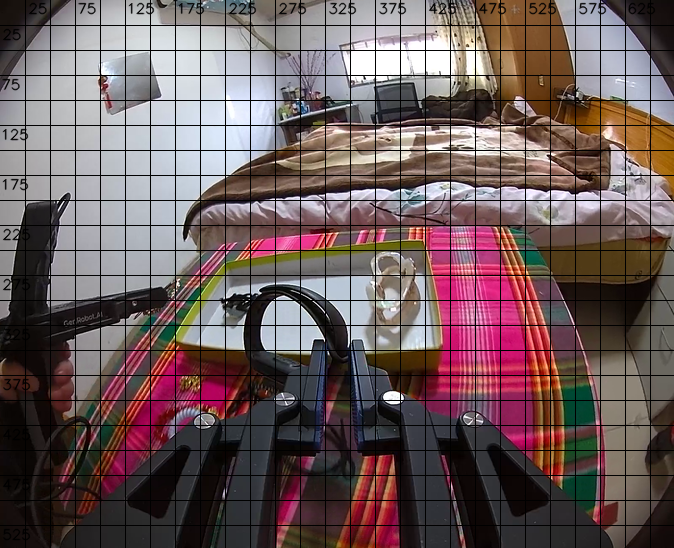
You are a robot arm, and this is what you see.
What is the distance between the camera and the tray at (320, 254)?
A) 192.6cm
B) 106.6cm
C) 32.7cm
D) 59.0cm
C)
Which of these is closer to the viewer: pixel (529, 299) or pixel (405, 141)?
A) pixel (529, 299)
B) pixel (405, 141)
A)
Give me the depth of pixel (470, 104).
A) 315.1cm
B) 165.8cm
B)
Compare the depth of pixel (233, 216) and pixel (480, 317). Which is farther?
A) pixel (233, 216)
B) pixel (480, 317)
A)
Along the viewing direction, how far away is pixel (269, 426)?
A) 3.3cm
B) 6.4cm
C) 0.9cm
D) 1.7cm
B)
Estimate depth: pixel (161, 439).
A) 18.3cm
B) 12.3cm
A)
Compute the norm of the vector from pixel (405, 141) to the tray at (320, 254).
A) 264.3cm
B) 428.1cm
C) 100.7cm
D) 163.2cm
C)
